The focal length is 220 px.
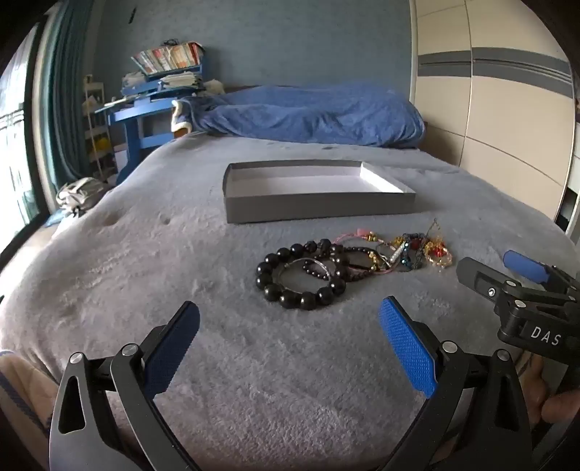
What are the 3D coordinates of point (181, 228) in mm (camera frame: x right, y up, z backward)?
(-142, 14, -269)

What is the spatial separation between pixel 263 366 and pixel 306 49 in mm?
2106

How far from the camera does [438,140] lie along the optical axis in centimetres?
144.4

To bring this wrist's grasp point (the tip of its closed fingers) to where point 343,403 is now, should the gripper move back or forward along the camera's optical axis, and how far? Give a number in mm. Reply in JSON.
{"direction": "back", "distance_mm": 31}

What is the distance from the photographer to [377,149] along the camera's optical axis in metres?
0.904

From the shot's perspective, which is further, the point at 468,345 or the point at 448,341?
the point at 468,345

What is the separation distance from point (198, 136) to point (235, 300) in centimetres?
94.5

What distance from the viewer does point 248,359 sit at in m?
0.126

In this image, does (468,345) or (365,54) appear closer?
(468,345)

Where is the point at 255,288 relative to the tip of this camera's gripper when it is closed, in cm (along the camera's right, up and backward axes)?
(-2.9, -0.7, -5.5)

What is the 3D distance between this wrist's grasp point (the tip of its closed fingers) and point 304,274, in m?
0.074

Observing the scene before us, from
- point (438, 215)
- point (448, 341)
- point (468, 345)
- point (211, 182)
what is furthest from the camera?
point (211, 182)

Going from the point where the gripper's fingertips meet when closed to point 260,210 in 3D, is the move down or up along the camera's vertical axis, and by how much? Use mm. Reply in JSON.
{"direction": "up", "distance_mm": 71}

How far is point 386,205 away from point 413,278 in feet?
0.477

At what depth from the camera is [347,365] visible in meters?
0.122

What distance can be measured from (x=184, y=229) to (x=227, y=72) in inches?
72.79

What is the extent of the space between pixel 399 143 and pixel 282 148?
2.302 feet

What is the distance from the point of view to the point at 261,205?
0.269 m

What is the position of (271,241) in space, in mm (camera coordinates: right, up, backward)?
(-20, -3, -248)

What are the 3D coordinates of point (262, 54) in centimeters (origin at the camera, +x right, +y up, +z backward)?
(-23.0, 153.7, -137.6)

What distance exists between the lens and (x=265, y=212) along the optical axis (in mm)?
276

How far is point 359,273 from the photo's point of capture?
0.200 meters

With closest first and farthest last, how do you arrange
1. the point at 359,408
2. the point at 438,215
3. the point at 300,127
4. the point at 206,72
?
the point at 359,408
the point at 438,215
the point at 300,127
the point at 206,72

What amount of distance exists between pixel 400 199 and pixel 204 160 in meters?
0.527

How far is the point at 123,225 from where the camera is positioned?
26.4 cm

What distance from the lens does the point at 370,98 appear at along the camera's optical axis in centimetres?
104.0

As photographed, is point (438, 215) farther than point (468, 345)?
Yes
